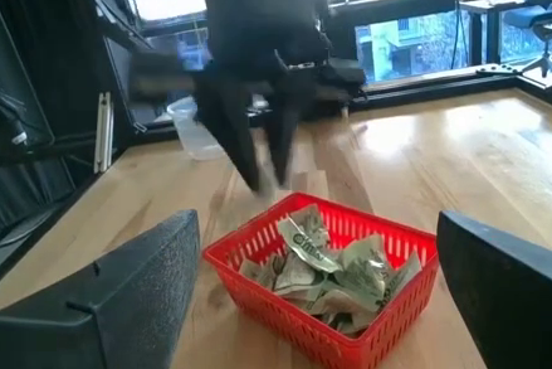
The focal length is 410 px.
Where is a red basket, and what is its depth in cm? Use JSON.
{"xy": [348, 355], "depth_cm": 23.4}
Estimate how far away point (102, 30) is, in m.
0.693
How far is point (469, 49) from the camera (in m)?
2.734
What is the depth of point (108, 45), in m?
0.711
